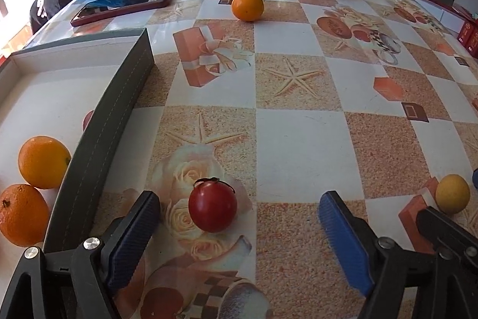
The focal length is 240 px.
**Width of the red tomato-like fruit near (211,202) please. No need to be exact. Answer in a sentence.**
The span of the red tomato-like fruit near (211,202) from edge to edge is 22 mm.

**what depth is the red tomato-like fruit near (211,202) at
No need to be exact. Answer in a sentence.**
The depth at the red tomato-like fruit near (211,202) is 98 mm.

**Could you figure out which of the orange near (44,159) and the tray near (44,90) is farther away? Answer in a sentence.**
From the camera's viewpoint, the farther of the orange near (44,159) and the tray near (44,90) is the tray.

